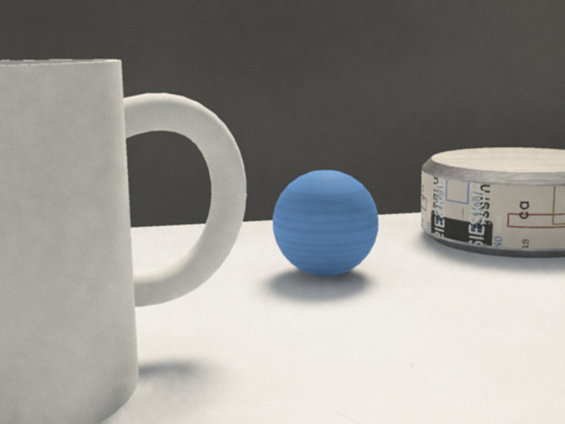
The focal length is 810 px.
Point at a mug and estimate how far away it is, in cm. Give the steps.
Pixel: (88, 234)
Edge pixels: (123, 97), (123, 405)
Span in the image = 405 − 97 = 308 px
Actual span ≈ 7.5 cm
Depth = focal length × actual span / span in the image = 810 × 7.5 / 308 = 19.7 cm
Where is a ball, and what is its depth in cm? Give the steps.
Pixel: (325, 222)
Edge pixels: (272, 223), (378, 223)
Span in the image = 378 − 272 = 106 px
Actual span ≈ 3.8 cm
Depth = focal length × actual span / span in the image = 810 × 3.8 / 106 = 29.0 cm
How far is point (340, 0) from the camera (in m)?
0.675
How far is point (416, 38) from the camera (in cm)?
69.2
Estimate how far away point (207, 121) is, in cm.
22.1
